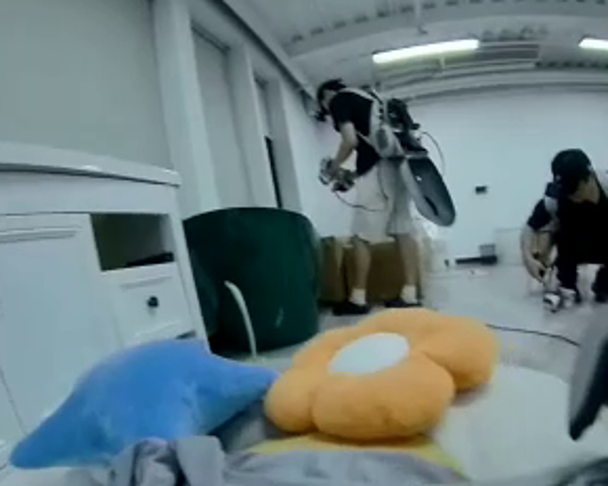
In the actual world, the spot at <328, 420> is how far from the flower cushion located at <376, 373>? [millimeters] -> about 72mm
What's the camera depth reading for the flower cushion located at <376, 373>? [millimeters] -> about 312mm
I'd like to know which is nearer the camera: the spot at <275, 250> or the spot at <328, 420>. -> the spot at <328, 420>
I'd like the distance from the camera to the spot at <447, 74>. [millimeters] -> about 4174mm
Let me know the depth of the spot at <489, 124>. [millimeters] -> about 4100mm
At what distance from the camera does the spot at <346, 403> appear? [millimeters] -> about 286mm
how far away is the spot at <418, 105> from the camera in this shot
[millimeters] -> about 4558mm
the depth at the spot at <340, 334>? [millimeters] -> about 497mm
